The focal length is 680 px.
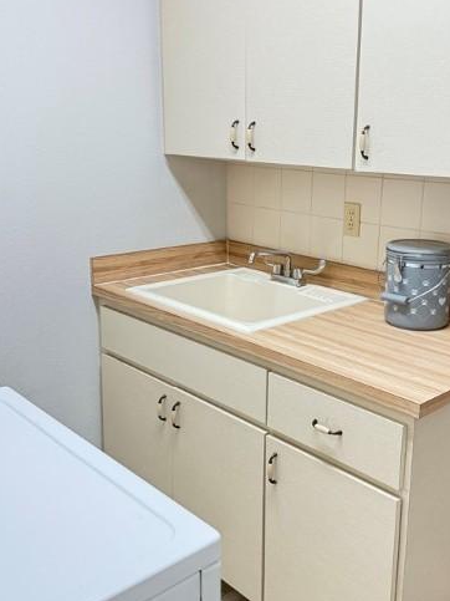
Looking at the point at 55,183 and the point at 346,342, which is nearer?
the point at 346,342

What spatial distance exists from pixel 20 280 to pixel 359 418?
119cm

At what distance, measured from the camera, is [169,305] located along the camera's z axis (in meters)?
2.07

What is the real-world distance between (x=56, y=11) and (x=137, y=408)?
1258 mm

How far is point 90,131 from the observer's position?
2.21 m

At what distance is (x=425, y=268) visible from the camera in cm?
177

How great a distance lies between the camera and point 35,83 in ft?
6.78

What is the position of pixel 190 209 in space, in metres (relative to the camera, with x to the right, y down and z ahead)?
(-0.13, -0.34, 2.54)

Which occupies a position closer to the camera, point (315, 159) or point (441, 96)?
point (441, 96)

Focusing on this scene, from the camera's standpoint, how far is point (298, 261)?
238cm

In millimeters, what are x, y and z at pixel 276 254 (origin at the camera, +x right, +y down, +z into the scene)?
(182, -162, 2367)

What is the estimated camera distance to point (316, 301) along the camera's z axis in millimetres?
2205

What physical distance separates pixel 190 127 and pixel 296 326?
0.81 m

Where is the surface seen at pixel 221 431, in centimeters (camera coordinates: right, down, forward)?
(-1, 37, 192)

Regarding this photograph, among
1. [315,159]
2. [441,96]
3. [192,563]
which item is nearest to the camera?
[192,563]

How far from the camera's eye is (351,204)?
2.18 meters

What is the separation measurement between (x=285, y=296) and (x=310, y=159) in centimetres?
56

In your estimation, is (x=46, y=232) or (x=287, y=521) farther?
(x=46, y=232)

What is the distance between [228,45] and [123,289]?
844 millimetres

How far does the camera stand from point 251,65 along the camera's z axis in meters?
2.00

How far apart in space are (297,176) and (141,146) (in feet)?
1.80

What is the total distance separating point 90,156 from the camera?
223 centimetres

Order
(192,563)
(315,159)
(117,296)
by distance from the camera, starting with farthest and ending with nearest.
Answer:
(117,296) → (315,159) → (192,563)
